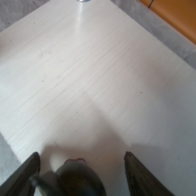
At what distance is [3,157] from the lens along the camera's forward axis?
140mm

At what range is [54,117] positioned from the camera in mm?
105

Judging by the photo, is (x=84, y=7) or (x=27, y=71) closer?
(x=27, y=71)

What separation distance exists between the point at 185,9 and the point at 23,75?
0.33m

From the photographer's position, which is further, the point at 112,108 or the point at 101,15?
the point at 101,15

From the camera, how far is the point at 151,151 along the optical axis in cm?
11.4

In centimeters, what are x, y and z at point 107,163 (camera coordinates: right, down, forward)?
(0.8, 5.6, 10.4)

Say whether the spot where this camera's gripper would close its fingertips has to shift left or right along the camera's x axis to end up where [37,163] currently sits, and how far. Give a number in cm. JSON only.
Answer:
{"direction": "left", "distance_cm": 3.5}

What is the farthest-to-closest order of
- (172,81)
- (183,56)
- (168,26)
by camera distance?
(168,26) > (183,56) > (172,81)

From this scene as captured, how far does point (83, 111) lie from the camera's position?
112 millimetres

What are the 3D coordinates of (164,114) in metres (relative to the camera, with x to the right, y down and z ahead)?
(0.067, 0.016, 0.125)

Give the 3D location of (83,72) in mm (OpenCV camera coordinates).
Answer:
(-17, -27, 122)

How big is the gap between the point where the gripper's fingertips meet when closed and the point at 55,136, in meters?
0.03

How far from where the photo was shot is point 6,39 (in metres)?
0.12

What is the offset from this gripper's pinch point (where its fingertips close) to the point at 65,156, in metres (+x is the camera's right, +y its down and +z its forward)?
(-0.015, 0.002, 0.004)

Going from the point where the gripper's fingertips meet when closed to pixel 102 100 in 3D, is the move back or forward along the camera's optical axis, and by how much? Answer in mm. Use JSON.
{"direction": "forward", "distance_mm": 23}

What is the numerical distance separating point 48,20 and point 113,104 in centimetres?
12.7

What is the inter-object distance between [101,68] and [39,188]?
4.33 inches

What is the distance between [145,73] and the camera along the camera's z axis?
0.13m

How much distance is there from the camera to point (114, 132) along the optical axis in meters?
0.11

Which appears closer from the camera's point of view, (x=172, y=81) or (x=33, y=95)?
(x=33, y=95)

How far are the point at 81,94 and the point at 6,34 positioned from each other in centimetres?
11.5

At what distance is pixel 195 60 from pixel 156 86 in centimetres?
17.0

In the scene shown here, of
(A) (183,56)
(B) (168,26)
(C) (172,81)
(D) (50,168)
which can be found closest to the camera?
(D) (50,168)

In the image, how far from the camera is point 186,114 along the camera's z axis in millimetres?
129

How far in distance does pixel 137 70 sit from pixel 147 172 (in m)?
0.09

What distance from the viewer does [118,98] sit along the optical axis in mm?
121
